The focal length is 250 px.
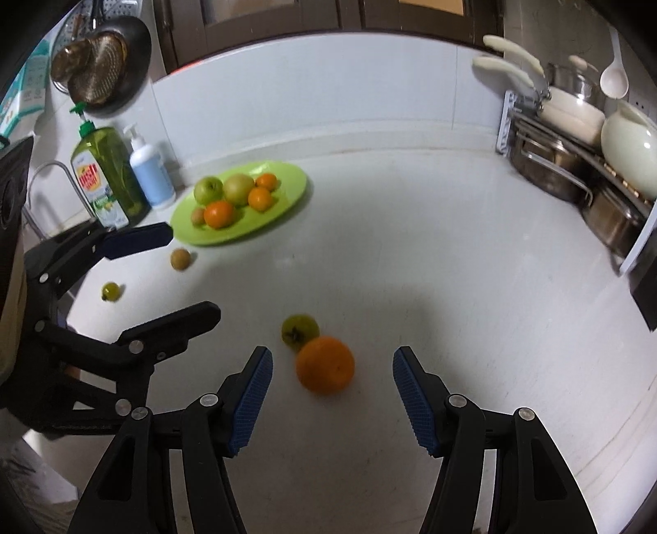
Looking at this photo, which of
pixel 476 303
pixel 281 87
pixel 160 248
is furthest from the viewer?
pixel 281 87

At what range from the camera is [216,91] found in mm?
328

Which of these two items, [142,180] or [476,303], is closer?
[476,303]

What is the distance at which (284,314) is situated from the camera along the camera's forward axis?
227mm

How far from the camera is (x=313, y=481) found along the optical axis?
134 mm

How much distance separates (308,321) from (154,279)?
238 millimetres

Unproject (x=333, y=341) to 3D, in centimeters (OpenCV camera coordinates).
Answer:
(0.1, 4.0, 17.0)

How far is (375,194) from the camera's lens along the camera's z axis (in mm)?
343

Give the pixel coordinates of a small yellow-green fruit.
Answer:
(111, 291)

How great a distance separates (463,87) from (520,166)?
0.20 meters

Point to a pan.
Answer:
(107,70)

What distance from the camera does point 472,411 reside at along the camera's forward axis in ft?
0.22

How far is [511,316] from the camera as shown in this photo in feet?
0.65

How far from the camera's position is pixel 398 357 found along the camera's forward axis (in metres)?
0.11

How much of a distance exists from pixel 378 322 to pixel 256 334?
10.9 centimetres

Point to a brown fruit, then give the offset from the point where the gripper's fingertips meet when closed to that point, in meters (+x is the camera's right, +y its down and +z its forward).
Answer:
[181, 260], offset (-0.185, -0.064, 0.140)

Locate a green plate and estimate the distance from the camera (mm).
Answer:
(288,189), 351 mm

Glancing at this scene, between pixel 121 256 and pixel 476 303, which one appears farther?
pixel 476 303

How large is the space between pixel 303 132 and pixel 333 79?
123 millimetres

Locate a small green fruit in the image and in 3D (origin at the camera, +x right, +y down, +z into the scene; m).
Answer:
(300, 331), at (-0.024, 0.037, 0.187)

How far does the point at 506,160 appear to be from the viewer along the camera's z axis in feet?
1.42

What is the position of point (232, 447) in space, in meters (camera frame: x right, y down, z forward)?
(-0.030, 0.050, 0.060)
